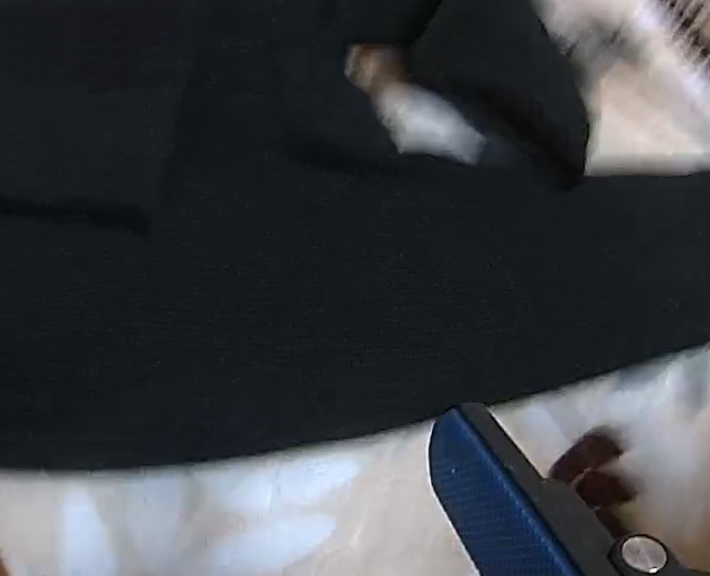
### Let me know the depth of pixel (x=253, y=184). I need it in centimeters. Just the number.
22.9

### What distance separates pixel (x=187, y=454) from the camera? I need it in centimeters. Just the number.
17.7

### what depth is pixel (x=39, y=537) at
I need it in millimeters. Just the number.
151

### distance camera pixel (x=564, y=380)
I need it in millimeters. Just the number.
241

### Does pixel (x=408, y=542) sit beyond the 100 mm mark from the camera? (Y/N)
Y

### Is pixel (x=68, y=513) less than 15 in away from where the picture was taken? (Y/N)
Y

